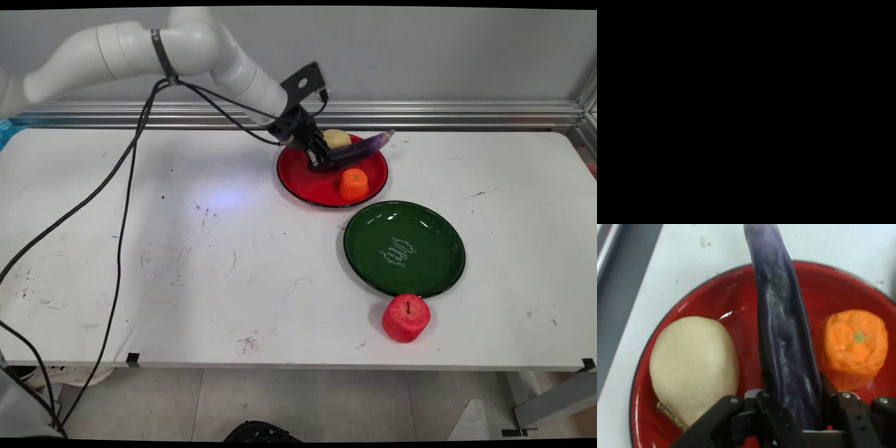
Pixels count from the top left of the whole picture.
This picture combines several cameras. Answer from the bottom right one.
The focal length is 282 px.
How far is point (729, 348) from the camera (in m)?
0.23
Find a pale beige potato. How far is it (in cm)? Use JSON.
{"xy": [692, 364], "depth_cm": 20.4}
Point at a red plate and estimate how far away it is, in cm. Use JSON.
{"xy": [690, 300], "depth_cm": 25.3}
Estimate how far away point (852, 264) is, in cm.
29.0
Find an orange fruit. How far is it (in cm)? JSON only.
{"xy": [851, 348], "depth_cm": 21.1}
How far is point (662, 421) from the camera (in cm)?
24.1
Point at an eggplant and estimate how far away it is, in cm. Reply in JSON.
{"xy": [787, 340], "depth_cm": 16.3}
